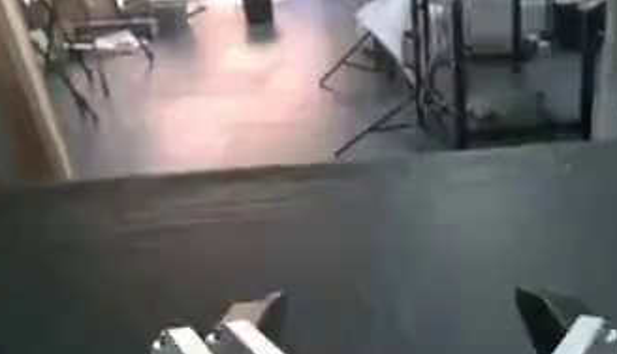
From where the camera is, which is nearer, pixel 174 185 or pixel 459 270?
pixel 459 270

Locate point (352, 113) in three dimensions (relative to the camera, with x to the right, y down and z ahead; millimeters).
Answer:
(241, -332, 3219)

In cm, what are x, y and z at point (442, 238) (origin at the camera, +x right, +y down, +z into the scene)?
(10.6, 4.7, 47.3)

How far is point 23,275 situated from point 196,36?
505.5 cm

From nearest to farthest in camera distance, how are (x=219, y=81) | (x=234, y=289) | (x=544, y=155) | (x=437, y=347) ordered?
(x=437, y=347) < (x=234, y=289) < (x=544, y=155) < (x=219, y=81)

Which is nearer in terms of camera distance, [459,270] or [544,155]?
[459,270]

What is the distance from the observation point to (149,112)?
3.67 metres

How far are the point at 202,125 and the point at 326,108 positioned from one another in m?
0.67

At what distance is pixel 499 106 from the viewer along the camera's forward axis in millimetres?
3093

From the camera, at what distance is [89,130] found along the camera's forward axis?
3.49 meters

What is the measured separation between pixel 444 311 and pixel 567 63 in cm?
359.9

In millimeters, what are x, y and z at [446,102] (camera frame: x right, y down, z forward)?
(638, -340, 2754)

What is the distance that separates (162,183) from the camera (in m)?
0.64

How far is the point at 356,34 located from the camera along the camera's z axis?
186.50 inches

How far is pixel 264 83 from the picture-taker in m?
3.91

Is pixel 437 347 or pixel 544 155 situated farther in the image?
pixel 544 155

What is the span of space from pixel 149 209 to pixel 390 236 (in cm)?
23.5

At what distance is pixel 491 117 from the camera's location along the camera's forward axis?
296.6 cm

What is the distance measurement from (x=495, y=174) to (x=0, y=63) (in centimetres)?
105.8

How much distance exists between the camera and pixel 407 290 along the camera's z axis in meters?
0.42

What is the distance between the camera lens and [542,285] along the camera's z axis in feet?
1.32

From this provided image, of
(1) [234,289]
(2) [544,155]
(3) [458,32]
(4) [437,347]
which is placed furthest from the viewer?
(3) [458,32]

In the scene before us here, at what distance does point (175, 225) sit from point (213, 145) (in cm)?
254.0
